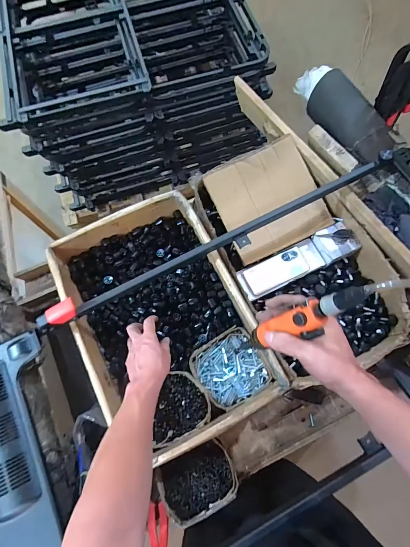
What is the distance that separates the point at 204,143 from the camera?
5.201 ft

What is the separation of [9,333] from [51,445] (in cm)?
24.4

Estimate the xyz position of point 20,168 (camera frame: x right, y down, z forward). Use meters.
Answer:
(-1.136, -0.648, 1.822)

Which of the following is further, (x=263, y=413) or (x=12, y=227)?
(x=12, y=227)

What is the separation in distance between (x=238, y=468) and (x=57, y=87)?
1816 millimetres

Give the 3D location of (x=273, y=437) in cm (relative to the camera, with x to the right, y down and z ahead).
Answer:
(17.5, 41.8, 75.6)

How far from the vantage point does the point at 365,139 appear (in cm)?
75.8

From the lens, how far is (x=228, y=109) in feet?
4.49

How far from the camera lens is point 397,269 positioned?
694mm

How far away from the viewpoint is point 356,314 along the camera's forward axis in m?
0.73

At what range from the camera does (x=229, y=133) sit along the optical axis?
168.5 centimetres

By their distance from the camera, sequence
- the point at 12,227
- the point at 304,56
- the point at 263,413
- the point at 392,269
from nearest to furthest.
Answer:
the point at 392,269
the point at 263,413
the point at 12,227
the point at 304,56

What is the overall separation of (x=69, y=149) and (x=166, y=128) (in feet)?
1.41

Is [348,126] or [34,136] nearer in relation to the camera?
[348,126]

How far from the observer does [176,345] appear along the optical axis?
28.34 inches

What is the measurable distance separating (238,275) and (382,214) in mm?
378

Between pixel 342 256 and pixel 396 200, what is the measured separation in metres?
0.17

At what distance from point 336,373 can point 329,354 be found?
0.03 meters

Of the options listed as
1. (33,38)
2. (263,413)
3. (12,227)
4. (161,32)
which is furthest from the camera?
(161,32)

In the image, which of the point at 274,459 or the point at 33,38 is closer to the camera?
the point at 274,459

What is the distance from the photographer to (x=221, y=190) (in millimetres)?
774

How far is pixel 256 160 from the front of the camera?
0.79m

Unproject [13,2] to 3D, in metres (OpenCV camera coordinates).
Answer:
(-0.965, -1.360, 1.489)
